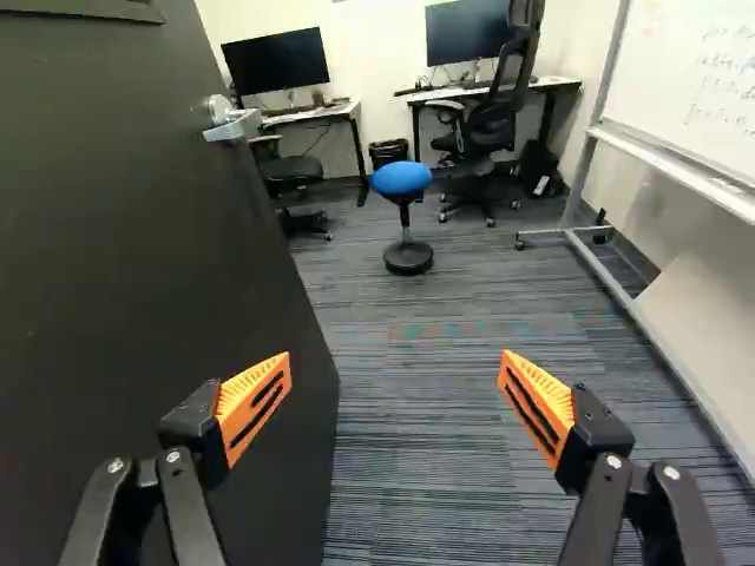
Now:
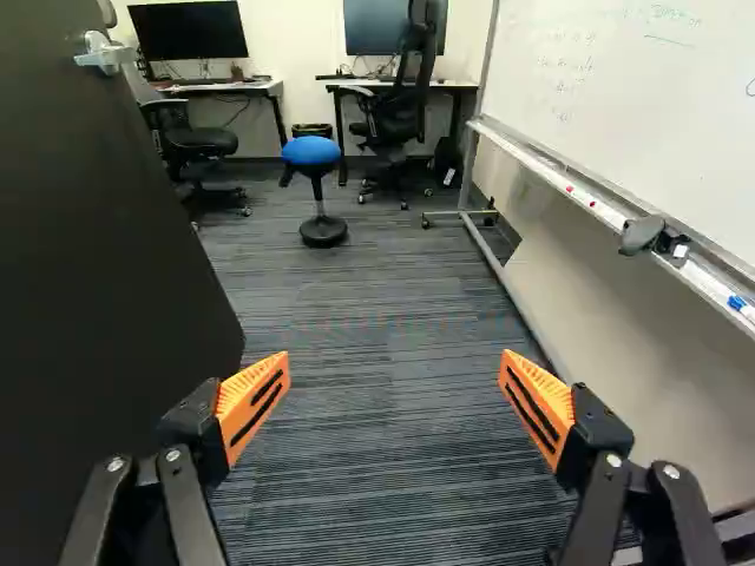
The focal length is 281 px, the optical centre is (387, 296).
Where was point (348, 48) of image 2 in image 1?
[429, 60]
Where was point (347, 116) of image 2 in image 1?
[424, 129]
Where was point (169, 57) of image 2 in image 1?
[258, 90]
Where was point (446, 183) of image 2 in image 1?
[537, 192]
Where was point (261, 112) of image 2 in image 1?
[341, 135]
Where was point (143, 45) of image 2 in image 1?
[235, 82]
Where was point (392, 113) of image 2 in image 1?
[481, 124]
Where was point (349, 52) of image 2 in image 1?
[430, 63]
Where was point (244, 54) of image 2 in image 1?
[326, 79]
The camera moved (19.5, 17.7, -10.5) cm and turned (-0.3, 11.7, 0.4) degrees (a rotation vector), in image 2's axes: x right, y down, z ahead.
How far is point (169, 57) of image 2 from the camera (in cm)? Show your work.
Same point in image 1: (258, 90)
Lens distortion: too large to triangulate
Depth: about 221.4 cm
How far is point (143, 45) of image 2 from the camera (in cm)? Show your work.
Same point in image 1: (235, 82)
Lens distortion: too large to triangulate
Depth: about 213.7 cm
